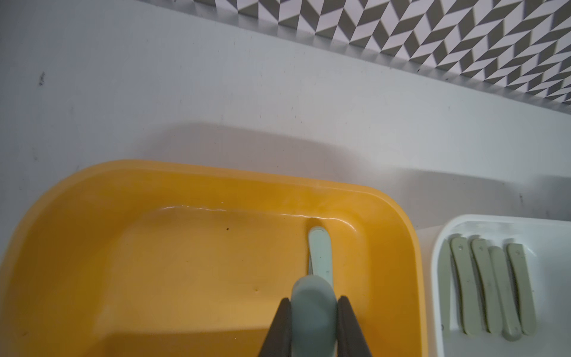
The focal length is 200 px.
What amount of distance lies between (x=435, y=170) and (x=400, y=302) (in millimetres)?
175

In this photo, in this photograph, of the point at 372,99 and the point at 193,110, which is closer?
the point at 193,110

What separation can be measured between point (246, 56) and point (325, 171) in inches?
6.24

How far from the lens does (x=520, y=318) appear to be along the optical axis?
0.762ft

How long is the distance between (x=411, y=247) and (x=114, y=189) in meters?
0.219

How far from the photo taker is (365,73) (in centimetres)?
27.4

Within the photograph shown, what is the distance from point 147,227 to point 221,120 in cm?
11.5

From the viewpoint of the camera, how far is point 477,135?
11.73 inches

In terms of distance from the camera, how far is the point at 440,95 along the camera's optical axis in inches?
11.74

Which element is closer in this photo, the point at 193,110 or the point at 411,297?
the point at 411,297

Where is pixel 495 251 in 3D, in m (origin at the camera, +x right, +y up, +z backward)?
(0.235, -0.068, -0.243)

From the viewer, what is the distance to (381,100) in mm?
269

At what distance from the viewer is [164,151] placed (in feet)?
0.615

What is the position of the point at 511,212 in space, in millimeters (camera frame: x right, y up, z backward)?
(293, -27, -279)

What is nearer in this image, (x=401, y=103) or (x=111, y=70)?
(x=111, y=70)

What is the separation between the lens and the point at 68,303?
0.430 feet

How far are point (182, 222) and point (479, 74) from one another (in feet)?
1.499

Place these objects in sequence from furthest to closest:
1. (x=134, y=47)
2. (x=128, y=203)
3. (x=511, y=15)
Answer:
(x=511, y=15) > (x=134, y=47) > (x=128, y=203)

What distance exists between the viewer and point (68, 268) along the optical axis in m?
0.130

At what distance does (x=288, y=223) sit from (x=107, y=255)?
14.7cm

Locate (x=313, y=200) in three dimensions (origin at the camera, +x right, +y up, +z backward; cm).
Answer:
(1.0, -0.8, -17.4)

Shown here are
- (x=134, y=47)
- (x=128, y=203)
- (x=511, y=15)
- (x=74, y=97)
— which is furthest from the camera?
(x=511, y=15)

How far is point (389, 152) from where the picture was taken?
252 mm
